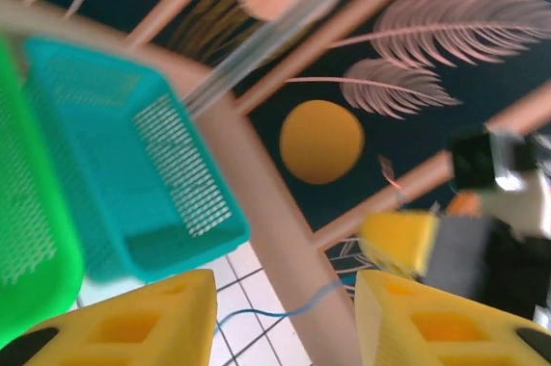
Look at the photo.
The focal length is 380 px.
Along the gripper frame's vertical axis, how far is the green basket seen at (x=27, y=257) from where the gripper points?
Down by 18.8 centimetres
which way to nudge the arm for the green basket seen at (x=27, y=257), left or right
Left
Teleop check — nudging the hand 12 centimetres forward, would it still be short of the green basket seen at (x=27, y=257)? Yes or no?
Yes
